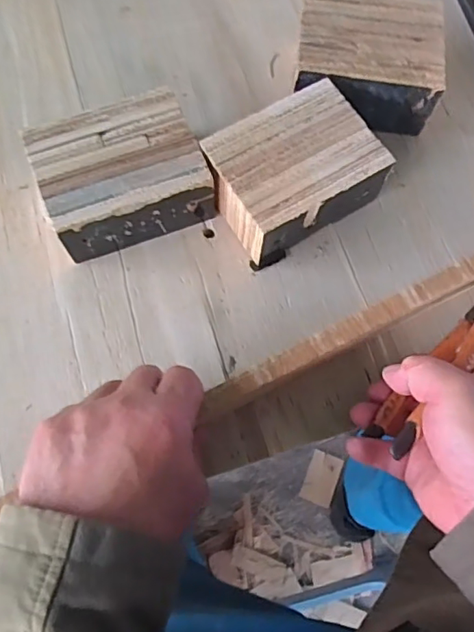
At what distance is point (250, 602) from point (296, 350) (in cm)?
25.2

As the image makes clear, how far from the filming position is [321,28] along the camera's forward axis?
0.442 m

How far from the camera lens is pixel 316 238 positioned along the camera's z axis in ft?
1.459

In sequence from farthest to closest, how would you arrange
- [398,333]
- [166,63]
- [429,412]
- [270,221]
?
[166,63]
[398,333]
[270,221]
[429,412]

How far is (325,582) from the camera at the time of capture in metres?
0.950

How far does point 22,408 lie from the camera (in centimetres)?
40.7

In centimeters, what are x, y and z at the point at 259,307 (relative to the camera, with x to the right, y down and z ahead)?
(1.8, -0.7, 43.0)

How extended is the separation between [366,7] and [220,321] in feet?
0.973

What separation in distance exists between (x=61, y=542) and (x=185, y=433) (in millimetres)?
83

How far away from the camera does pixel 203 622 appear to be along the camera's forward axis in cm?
44.6

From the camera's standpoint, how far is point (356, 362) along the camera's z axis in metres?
0.412

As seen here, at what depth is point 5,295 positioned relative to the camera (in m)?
0.441

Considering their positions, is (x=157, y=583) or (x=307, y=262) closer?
(x=157, y=583)

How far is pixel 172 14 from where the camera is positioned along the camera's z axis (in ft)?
1.747

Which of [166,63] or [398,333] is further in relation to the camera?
[166,63]

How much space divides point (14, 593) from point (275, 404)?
208 millimetres

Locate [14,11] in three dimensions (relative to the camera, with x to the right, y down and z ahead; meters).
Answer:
(-0.219, -0.300, 0.533)

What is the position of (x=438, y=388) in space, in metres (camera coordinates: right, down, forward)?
(0.116, 0.041, 0.307)

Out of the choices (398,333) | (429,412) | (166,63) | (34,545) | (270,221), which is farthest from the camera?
(166,63)

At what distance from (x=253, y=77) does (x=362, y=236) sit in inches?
7.50

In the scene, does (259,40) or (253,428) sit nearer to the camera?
(253,428)

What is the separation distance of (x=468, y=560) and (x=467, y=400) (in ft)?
0.268

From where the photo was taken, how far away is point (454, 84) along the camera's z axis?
0.496 m
